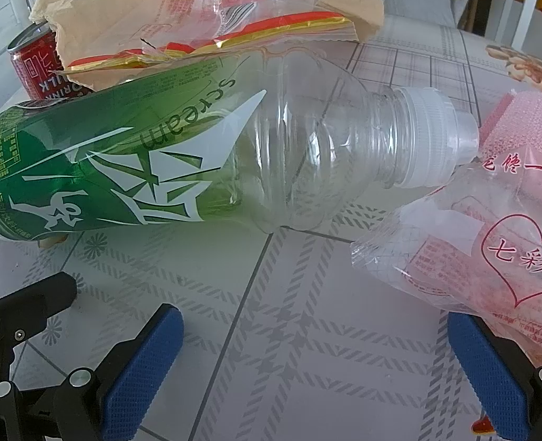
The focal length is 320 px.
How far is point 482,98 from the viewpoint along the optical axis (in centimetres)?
19.8

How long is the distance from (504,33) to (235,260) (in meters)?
1.025

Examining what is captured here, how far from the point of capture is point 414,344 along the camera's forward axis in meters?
0.109

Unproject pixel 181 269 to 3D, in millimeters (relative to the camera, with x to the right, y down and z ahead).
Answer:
(-41, 22, 142)

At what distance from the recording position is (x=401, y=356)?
0.108 meters

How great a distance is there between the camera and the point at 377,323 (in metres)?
0.117

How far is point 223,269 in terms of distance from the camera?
139 mm

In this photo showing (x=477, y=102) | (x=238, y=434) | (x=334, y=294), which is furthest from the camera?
(x=477, y=102)

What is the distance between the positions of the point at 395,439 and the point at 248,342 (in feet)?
0.217

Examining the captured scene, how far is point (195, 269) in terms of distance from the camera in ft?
0.463

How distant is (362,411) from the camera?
0.098 metres

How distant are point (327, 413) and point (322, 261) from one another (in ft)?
0.205

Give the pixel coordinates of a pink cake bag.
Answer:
(535, 237)

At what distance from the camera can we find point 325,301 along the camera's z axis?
0.411 ft

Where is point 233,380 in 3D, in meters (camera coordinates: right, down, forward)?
(-0.016, 0.059, 0.111)

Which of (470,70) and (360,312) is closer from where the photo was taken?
(360,312)

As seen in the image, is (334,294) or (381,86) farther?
(381,86)

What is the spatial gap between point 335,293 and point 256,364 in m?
0.042
